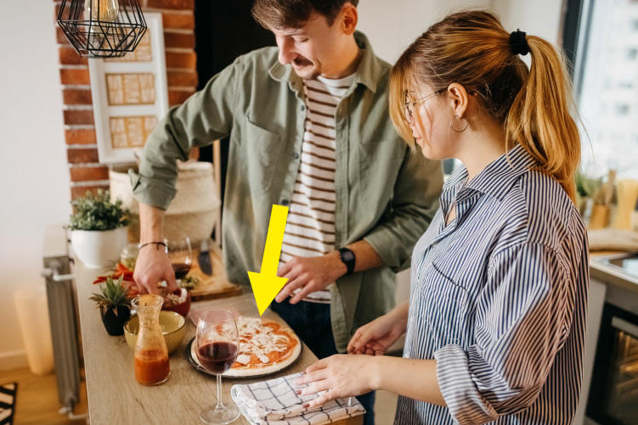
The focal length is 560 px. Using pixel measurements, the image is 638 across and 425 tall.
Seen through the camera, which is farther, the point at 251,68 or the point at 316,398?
the point at 251,68

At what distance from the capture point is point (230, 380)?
1.17 m

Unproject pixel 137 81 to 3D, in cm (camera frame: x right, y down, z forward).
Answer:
(-73, -53, 226)

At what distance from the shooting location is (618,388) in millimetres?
1956

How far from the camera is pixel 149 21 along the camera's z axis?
2219 mm

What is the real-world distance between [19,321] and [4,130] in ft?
3.04

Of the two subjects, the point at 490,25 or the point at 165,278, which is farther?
the point at 165,278

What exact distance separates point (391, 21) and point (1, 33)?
5.81ft

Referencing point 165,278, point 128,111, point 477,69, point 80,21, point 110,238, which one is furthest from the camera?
point 128,111

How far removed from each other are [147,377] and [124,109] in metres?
1.44

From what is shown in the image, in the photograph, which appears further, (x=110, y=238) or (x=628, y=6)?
(x=628, y=6)

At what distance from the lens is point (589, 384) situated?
2.04 metres

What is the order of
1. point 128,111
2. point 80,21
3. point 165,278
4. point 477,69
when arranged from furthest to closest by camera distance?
1. point 128,111
2. point 165,278
3. point 80,21
4. point 477,69

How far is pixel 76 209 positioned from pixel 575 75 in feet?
7.64

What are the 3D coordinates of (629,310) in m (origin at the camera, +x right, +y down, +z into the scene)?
(1.05, 0.33, 1.87)

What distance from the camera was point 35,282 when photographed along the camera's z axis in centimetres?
273

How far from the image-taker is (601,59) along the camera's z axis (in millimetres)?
2650

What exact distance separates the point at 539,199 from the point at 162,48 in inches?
70.6

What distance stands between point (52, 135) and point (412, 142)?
2.03 m

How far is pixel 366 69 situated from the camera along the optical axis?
1476mm

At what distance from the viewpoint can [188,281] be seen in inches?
71.9

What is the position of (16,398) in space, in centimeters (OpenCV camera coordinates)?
(-137, 84, 252)

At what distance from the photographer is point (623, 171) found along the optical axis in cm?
249
